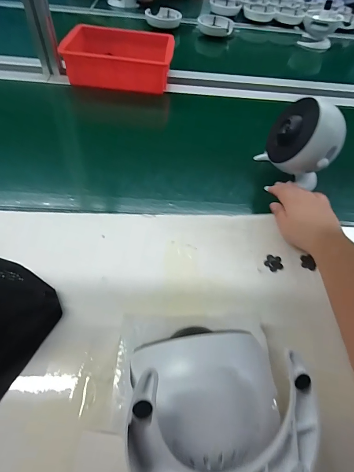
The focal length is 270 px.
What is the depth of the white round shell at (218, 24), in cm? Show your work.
Endpoints: (197, 22), (233, 29)
Real span ≈ 12.4 cm
Span in pixels = √((233 − 197)² + (29 − 22)²) = 37 px
Depth = focal length × real span ÷ span in pixels = 270 × 12.4 ÷ 37 = 90.5 cm
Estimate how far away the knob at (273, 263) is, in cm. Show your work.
Endpoints: (263, 264), (282, 264)
Real span ≈ 2.6 cm
Span in pixels = 282 − 263 = 19 px
Depth = focal length × real span ÷ span in pixels = 270 × 2.6 ÷ 19 = 36.9 cm
